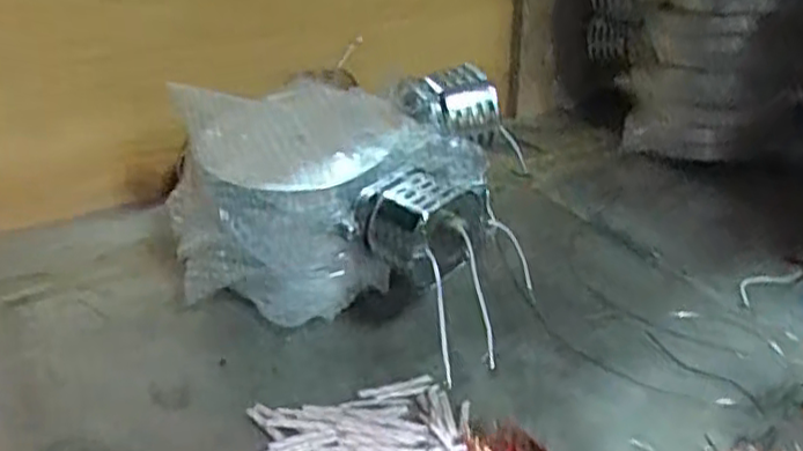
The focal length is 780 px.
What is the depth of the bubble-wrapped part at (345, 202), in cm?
48.6
